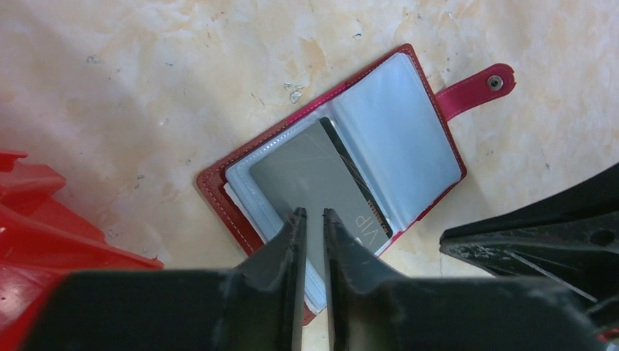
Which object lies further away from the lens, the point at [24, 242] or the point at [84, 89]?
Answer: the point at [84, 89]
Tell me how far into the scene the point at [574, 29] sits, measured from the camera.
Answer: 11.6 inches
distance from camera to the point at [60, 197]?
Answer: 5.3 inches
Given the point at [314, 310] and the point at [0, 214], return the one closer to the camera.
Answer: the point at [0, 214]
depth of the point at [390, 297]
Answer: 1.3 inches
